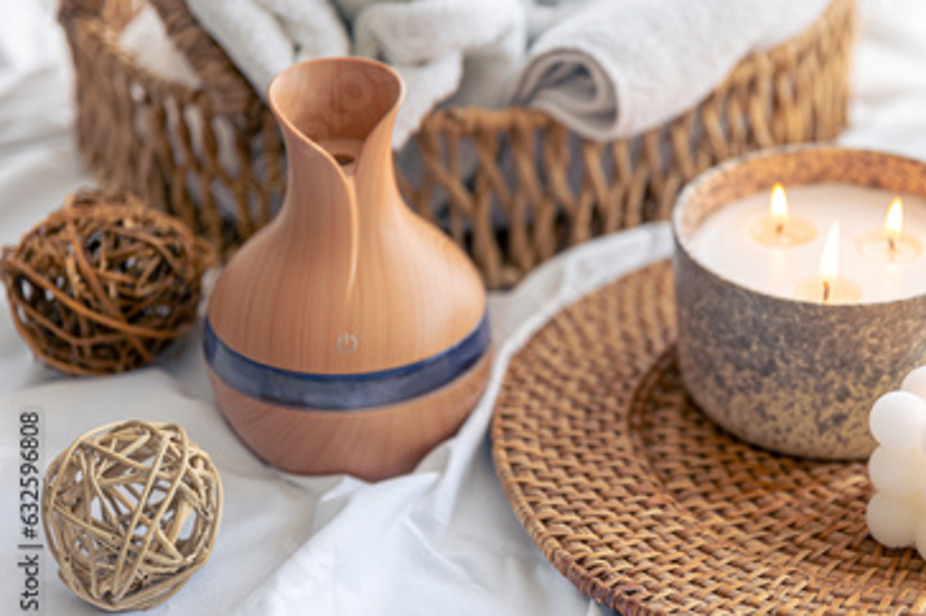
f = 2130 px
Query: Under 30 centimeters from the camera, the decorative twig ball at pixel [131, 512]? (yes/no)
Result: No
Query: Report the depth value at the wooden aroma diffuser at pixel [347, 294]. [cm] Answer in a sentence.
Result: From the viewpoint of this photo, the wooden aroma diffuser at pixel [347, 294] is 74.2 centimeters away.
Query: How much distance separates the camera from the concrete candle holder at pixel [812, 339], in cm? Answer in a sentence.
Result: Relative to the camera, the concrete candle holder at pixel [812, 339] sits at a depth of 73.0 centimeters.
